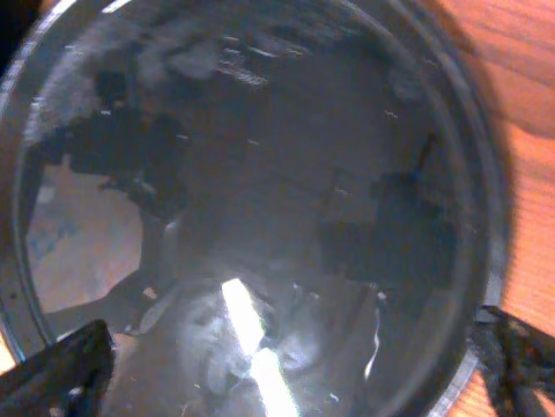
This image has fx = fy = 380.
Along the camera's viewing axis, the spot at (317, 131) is 22.9 cm out.
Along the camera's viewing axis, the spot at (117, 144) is 27.2 cm out.
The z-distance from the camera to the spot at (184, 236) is 25.9 cm.
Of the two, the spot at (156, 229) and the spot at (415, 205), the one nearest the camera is the spot at (415, 205).
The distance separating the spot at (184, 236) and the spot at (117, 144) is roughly 8.4 cm.
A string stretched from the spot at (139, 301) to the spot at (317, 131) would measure 17.4 cm.
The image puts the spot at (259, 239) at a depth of 24.3 cm.
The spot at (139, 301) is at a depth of 27.2 cm.
